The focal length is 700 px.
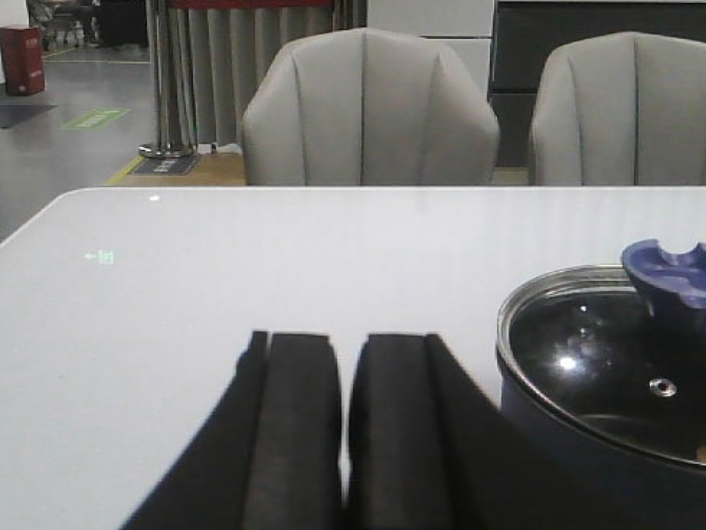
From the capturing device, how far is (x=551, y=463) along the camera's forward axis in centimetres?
8.2

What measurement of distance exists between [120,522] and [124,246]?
15.40 inches

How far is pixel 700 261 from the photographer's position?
35.2cm

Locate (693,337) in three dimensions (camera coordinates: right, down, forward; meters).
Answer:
(0.159, 0.034, 0.338)

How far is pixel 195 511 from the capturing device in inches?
2.87

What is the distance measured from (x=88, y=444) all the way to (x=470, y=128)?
3.277ft

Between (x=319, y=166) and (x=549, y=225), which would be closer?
(x=549, y=225)

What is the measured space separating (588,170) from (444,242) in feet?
2.356

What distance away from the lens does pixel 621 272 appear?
424mm

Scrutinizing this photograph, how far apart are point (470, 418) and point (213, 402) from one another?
40.7 cm

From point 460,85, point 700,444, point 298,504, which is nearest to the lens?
point 298,504

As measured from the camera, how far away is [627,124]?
136.0 cm

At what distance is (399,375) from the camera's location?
3.98 inches

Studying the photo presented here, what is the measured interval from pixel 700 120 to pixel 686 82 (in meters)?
0.076

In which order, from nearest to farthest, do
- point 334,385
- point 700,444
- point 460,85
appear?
point 334,385, point 700,444, point 460,85

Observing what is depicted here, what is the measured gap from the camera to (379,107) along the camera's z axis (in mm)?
1368

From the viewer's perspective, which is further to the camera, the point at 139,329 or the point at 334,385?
the point at 139,329

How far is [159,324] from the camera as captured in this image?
57.3cm

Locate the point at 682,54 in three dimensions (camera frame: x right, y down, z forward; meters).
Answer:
(0.629, -0.403, 1.340)

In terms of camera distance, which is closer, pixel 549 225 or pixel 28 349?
pixel 28 349

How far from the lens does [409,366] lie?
10.3 centimetres

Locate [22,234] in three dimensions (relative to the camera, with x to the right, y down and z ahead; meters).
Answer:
(-0.347, -0.033, 0.743)

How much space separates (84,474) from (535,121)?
106.2 centimetres
